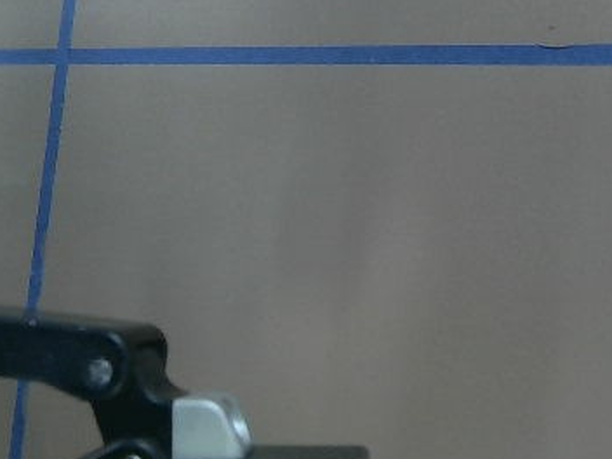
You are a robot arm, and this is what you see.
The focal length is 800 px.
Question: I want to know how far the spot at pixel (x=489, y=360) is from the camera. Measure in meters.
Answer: 0.385 meters

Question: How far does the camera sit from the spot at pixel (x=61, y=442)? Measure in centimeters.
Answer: 49.7 centimeters

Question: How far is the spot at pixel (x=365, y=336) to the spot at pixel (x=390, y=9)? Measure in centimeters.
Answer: 17.2 centimeters

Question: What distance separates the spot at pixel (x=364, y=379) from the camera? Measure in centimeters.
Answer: 41.3 centimeters

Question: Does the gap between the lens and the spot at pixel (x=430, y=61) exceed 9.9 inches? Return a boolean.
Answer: True

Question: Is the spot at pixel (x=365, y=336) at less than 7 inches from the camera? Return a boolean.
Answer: False

